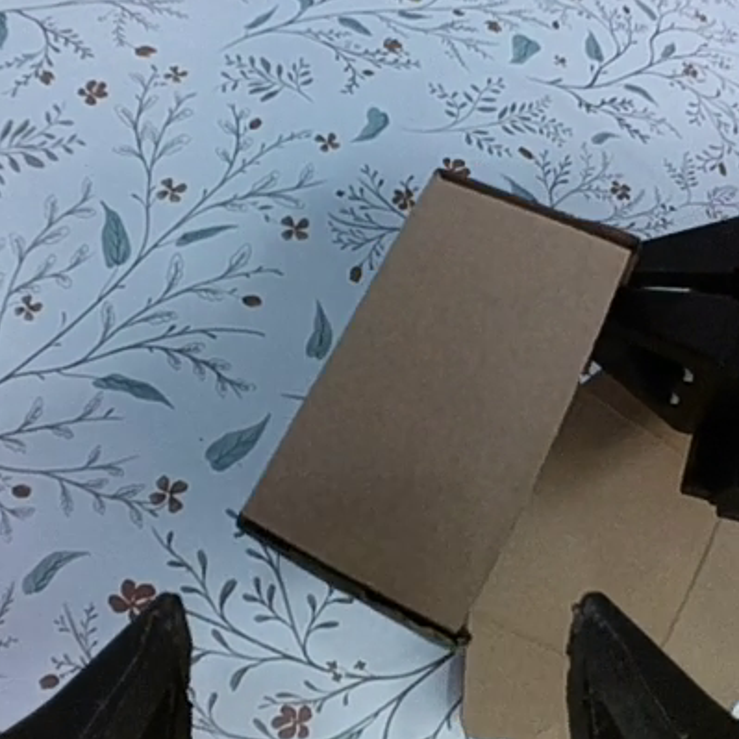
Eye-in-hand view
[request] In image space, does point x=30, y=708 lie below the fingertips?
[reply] yep
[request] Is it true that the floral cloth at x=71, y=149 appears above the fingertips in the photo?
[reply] yep
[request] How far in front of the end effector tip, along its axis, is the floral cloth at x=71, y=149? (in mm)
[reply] 228mm
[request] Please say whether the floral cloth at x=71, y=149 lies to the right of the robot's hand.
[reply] nope
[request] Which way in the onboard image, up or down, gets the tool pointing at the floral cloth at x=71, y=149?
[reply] up
